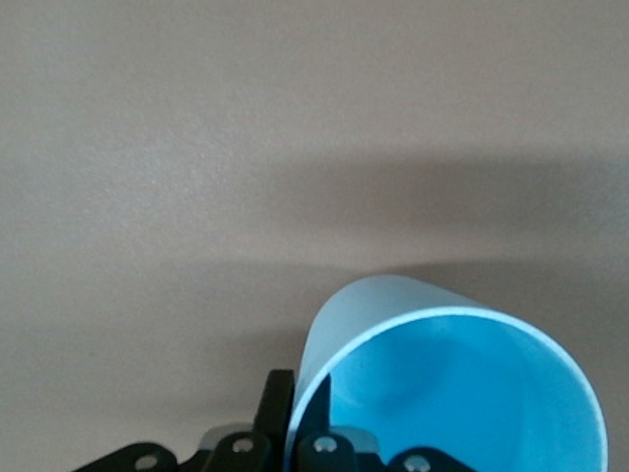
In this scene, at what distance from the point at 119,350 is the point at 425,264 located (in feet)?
0.436

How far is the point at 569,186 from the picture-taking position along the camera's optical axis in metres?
0.220

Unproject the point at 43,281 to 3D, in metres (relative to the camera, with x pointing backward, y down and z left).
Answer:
(-0.237, 0.019, 0.114)

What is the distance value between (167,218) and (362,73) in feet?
0.329

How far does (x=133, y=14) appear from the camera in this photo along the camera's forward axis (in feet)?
0.741

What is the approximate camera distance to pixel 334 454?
4.62 inches

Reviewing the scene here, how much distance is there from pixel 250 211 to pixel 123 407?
0.099m

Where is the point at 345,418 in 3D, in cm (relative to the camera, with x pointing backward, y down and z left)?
(-21.5, 7.0, -1.2)

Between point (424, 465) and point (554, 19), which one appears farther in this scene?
point (554, 19)

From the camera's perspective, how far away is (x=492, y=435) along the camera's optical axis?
182 millimetres

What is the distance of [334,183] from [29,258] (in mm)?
132

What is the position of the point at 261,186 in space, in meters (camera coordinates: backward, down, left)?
(-0.228, -0.021, 0.021)

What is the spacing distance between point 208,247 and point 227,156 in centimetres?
3.9

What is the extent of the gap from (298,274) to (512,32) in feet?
0.431

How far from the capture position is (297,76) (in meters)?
0.223

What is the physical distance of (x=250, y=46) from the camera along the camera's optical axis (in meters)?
0.224

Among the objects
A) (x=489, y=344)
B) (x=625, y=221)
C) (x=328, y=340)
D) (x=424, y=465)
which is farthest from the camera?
(x=625, y=221)

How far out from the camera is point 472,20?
217mm

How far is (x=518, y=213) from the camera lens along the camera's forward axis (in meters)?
0.222

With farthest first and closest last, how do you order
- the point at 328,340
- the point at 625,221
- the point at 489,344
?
the point at 625,221
the point at 489,344
the point at 328,340

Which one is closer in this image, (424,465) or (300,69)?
(424,465)

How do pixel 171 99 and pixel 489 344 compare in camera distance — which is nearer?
pixel 489 344

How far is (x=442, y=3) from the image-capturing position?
217 millimetres
